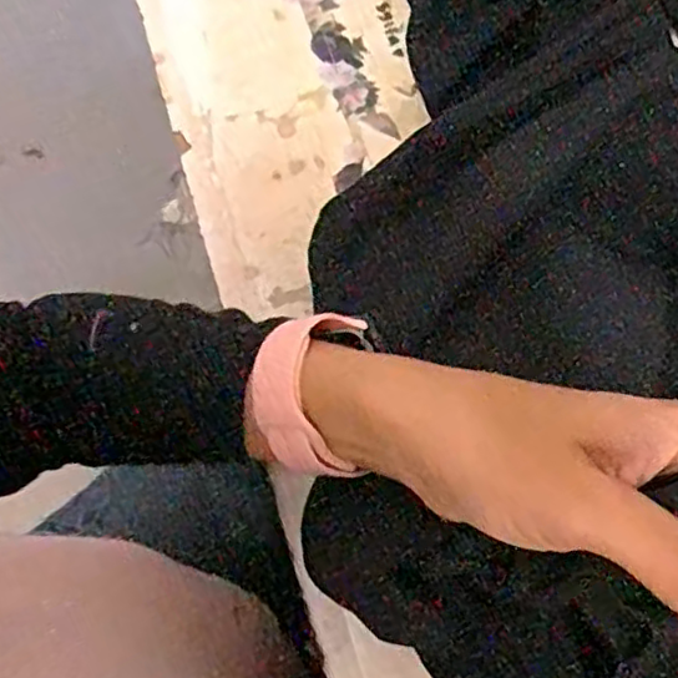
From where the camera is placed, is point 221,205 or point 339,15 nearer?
point 221,205

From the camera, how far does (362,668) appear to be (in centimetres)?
35.4

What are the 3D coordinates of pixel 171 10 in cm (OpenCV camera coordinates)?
(-10.1, -20.4, 50.5)

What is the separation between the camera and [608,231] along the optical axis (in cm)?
40.0

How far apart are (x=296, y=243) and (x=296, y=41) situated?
0.451ft

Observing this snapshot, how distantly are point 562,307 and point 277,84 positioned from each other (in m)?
0.222

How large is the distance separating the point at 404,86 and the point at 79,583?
0.350 metres

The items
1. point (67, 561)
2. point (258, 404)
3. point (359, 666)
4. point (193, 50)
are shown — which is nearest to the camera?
point (67, 561)

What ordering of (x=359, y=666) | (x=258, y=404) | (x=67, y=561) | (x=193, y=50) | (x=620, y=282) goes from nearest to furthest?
(x=67, y=561) < (x=258, y=404) < (x=359, y=666) < (x=620, y=282) < (x=193, y=50)

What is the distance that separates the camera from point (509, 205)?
404mm

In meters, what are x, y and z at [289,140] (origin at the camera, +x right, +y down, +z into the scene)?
(-0.027, -0.117, 0.466)

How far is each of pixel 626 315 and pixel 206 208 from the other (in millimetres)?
242

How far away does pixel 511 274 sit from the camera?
40.7 cm

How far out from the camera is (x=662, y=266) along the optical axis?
397 millimetres

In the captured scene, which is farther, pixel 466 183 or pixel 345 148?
pixel 345 148

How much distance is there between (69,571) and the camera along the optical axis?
0.229m

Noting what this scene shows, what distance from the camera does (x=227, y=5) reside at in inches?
19.61

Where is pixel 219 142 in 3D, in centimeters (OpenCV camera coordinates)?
(-6.7, -11.4, 46.6)

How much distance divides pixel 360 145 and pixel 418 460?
0.889ft

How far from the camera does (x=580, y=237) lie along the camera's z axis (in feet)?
1.325

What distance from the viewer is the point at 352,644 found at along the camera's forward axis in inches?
14.06

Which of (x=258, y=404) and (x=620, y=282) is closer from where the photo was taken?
(x=258, y=404)

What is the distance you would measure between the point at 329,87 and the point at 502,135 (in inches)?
5.14
